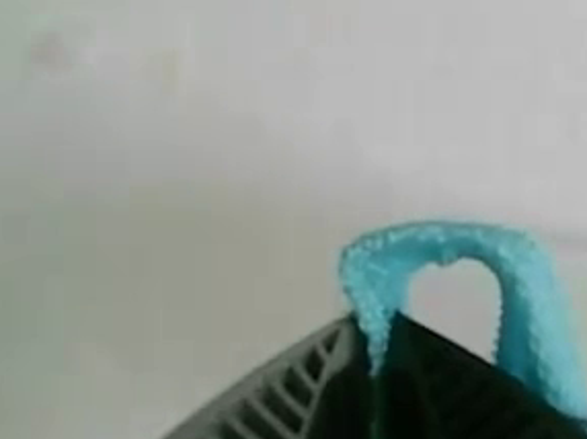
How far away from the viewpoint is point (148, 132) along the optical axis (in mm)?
355

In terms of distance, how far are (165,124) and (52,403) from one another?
108mm

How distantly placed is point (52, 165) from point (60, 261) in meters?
0.037

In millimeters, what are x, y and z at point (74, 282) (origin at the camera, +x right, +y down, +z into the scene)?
(-79, 22, 360)

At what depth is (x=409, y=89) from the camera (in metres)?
0.324

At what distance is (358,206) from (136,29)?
112 mm

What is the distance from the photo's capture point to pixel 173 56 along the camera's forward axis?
1.165ft

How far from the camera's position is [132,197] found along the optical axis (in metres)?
0.355

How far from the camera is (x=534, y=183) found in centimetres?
30.4

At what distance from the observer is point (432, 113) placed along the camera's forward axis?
0.320 metres

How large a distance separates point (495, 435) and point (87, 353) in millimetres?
272

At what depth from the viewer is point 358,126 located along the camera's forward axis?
1.079 ft

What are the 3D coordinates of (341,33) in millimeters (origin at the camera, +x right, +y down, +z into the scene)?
(17, -67, 334)

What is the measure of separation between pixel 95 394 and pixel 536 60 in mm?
196

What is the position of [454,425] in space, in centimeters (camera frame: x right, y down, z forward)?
(1.8, 2.3, 10.4)

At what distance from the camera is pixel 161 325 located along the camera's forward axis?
346 mm

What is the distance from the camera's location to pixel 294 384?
0.117 m

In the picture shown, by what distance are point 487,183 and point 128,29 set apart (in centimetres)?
15.1
